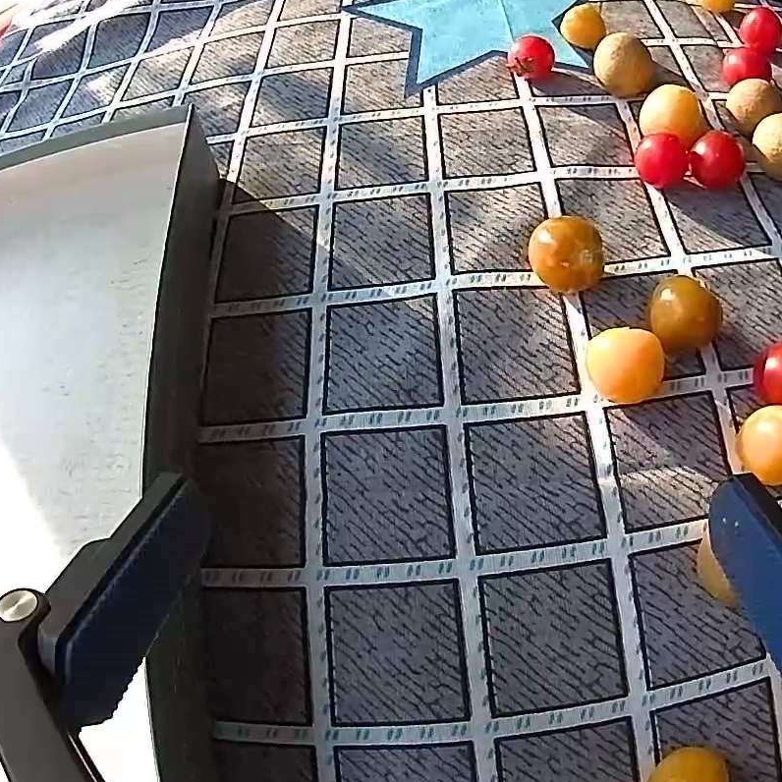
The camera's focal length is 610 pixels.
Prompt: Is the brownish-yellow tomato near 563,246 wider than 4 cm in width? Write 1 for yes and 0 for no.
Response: 0

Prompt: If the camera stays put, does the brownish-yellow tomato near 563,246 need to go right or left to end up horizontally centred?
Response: left

